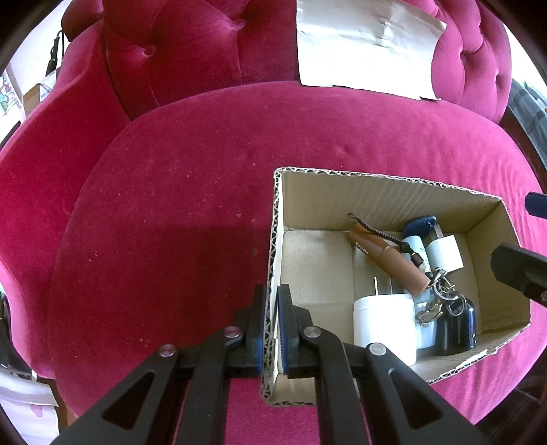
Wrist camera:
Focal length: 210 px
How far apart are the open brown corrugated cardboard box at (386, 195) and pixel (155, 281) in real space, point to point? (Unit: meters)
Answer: 0.219
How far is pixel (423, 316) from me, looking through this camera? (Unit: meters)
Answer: 0.116
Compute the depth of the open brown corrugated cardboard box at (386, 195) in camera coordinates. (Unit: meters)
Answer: 0.143
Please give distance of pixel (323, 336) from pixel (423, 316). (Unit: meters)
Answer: 0.108
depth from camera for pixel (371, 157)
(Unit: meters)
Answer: 0.218
